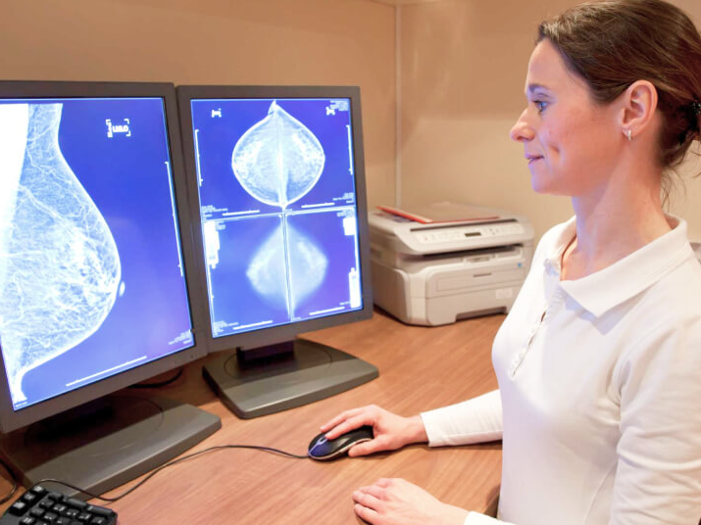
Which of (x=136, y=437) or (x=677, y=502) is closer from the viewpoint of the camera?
(x=677, y=502)

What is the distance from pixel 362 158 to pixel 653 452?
89 cm

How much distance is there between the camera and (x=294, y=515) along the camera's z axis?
89 cm

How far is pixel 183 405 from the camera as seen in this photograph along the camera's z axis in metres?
1.17

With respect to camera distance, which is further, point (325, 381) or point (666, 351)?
point (325, 381)

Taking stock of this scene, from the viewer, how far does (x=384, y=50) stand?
204cm

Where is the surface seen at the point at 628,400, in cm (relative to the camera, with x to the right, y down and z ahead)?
(34, 17, 73)

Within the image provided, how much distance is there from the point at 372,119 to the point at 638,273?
140 centimetres

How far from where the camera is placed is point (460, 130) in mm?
2009

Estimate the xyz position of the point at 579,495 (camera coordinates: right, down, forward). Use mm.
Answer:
(317, 322, 819)

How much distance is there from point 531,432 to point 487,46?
4.60 ft

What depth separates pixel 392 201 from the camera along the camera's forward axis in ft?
7.20

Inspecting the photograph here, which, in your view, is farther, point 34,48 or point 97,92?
point 34,48

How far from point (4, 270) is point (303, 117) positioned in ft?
2.15

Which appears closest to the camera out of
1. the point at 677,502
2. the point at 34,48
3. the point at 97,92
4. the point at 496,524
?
the point at 677,502

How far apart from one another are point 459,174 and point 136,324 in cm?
129

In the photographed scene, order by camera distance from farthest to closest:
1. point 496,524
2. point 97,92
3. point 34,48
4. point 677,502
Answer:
point 34,48, point 97,92, point 496,524, point 677,502

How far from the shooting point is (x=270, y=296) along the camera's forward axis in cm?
129

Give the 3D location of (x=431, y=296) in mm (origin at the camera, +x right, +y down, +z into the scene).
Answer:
(217, 90, 1581)

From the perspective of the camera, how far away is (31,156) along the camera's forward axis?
92 cm

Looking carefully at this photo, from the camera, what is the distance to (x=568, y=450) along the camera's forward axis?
818 millimetres

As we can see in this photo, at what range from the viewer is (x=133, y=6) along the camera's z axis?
1318 millimetres

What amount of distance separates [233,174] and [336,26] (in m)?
0.85
